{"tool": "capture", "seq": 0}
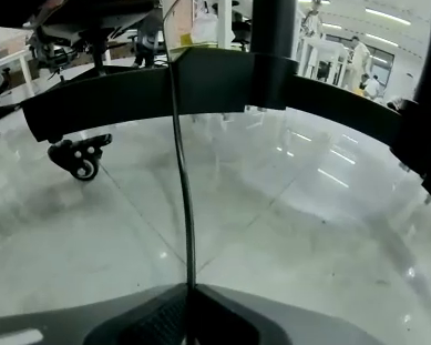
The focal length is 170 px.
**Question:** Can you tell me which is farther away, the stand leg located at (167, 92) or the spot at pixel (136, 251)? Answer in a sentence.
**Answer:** That would be the stand leg located at (167, 92).

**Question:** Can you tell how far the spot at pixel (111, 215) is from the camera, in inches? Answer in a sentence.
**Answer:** The spot at pixel (111, 215) sits about 5.5 inches away.

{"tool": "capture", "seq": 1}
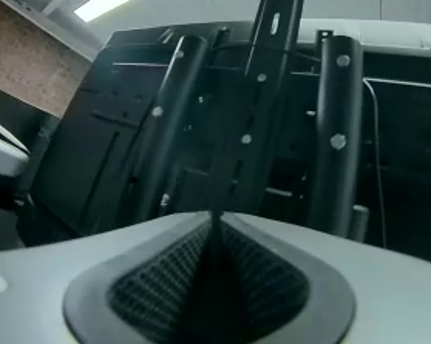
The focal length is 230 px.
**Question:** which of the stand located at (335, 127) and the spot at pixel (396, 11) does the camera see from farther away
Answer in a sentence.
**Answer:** It would be the spot at pixel (396, 11).

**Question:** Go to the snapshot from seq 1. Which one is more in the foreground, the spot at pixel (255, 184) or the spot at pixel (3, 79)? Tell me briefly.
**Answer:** Looks like the spot at pixel (255, 184).

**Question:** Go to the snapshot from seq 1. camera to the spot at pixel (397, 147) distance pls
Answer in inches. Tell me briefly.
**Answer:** 8.5 inches from the camera.

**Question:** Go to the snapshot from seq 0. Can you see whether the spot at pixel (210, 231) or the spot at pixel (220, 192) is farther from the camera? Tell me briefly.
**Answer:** Probably the spot at pixel (220, 192).

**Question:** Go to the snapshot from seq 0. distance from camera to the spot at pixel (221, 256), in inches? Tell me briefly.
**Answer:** Depth: 4.7 inches.

